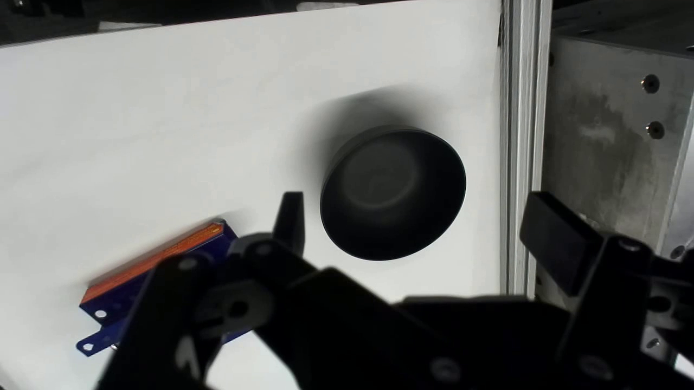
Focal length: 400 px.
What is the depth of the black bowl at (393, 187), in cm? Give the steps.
Actual span ≈ 15.1 cm
Edges: (328, 173), (456, 215)
Span in the image = sqrt((456 - 328)^2 + (215 - 173)^2) = 135 px
Distance from the camera = focal length * actual span / span in the image = 400 * 15.1 / 135 = 44.7 cm
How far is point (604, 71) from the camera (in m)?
0.368
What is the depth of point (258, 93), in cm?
40.5
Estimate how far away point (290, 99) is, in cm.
41.4
